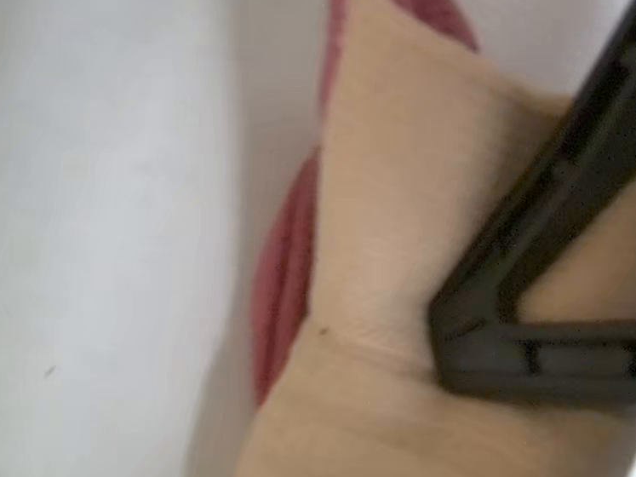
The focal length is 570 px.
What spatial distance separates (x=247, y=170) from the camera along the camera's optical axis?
0.117 meters

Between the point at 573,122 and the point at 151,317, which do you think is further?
the point at 151,317

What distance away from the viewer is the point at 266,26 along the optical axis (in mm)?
122

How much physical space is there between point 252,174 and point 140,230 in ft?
0.076

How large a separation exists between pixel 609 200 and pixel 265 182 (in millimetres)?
66

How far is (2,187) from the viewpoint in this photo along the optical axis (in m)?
0.107

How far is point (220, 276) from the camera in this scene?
11.3 cm

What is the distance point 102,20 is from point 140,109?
0.016 meters

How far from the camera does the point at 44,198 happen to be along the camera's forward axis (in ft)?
0.354

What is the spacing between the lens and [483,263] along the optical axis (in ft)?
0.267

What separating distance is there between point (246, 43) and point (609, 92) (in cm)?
7.4

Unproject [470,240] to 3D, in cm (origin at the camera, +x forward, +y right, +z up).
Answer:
(8.4, 2.3, -0.1)

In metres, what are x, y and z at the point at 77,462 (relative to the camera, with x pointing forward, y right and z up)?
(0.102, -0.041, -0.037)

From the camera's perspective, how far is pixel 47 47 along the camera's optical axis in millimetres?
112

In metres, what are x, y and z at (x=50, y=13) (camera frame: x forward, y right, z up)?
(0.113, -0.046, 0.036)

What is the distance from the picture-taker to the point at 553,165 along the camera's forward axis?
0.074m

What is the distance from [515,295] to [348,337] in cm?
2.6

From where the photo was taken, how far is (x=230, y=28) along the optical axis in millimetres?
121

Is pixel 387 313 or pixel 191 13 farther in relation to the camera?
pixel 191 13

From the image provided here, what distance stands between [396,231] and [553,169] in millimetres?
24
